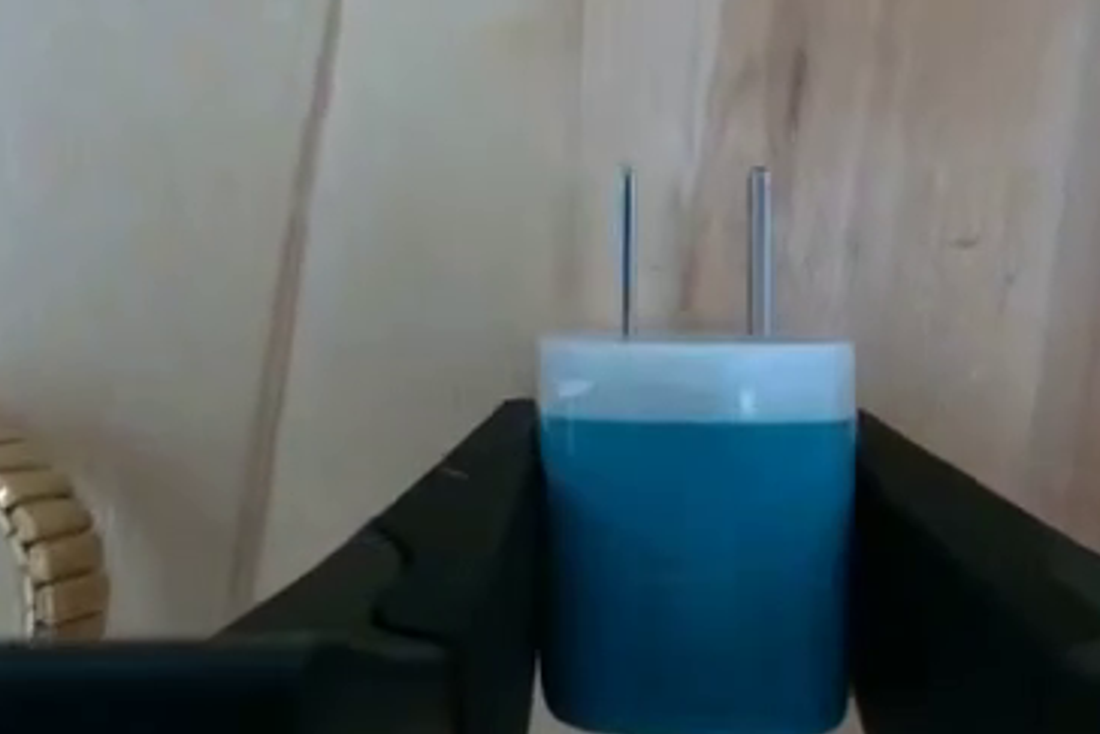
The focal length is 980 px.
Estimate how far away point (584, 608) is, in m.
0.086
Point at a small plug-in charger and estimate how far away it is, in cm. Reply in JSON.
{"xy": [699, 427], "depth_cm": 8.4}
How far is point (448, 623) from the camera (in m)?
0.062
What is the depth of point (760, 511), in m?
0.084
